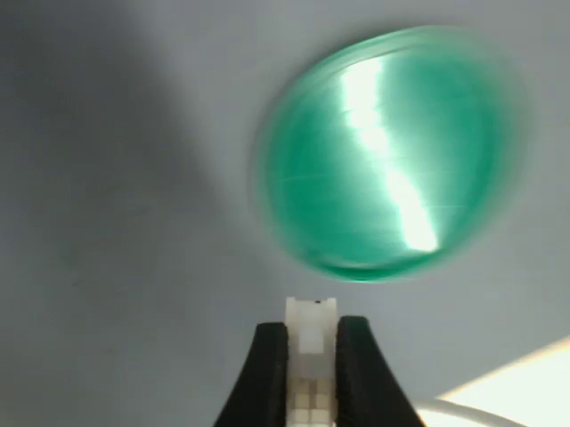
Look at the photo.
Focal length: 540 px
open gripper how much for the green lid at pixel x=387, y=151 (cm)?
approx. 9.8 cm
